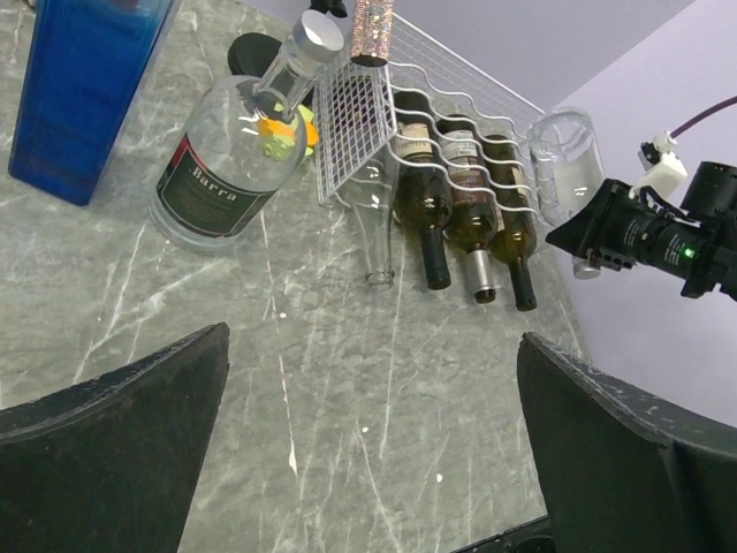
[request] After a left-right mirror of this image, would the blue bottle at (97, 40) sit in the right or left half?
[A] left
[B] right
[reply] B
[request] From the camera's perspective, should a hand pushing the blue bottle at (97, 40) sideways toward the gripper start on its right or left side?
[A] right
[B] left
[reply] B
